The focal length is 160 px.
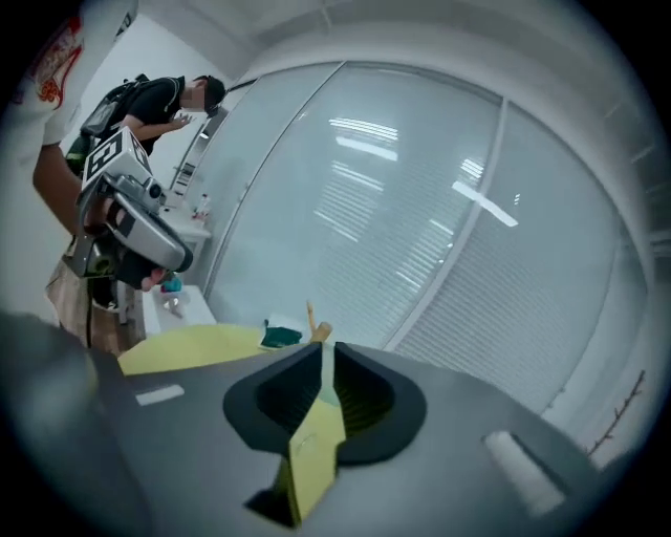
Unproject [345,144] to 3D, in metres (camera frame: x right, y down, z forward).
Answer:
(0.056, -0.576, 0.648)

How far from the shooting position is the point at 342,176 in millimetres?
654

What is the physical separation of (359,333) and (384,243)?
1.241ft

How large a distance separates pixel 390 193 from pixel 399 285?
369 millimetres

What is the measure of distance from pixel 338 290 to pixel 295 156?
2.390ft

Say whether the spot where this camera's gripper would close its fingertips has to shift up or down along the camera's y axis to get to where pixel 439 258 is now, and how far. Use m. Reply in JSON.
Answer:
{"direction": "up", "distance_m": 0.075}

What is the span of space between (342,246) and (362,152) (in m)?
0.444

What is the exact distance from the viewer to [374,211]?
60.9 cm

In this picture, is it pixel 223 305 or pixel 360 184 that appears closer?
pixel 360 184

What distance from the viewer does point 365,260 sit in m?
0.622

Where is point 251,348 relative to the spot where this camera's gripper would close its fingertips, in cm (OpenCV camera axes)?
(-27.9, 23.8, 36.6)

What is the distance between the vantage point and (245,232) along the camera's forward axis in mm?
849

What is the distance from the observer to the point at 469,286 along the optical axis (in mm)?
470

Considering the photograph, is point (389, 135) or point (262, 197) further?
point (262, 197)

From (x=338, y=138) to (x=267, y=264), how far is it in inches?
28.76

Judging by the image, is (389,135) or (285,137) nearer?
(389,135)

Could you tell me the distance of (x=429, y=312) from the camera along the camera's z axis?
1.700 feet

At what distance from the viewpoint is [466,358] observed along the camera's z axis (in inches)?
17.82

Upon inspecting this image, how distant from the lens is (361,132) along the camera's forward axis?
2.042ft

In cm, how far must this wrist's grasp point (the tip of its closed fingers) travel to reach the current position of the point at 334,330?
59.9

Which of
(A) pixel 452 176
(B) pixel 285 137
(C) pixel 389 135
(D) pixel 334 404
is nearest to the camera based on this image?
(D) pixel 334 404

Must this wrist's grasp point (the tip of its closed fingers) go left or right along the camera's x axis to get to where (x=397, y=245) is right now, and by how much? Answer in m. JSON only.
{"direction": "right", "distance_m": 0.253}

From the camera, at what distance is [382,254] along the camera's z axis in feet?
1.972

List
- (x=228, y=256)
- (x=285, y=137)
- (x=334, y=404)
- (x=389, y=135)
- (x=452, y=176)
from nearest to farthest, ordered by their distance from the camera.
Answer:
1. (x=334, y=404)
2. (x=452, y=176)
3. (x=389, y=135)
4. (x=285, y=137)
5. (x=228, y=256)

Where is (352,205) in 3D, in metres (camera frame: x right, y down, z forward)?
(0.080, -0.250, 0.638)

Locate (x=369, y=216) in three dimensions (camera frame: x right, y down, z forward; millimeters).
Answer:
(144, -194, 616)

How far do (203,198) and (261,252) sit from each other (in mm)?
692
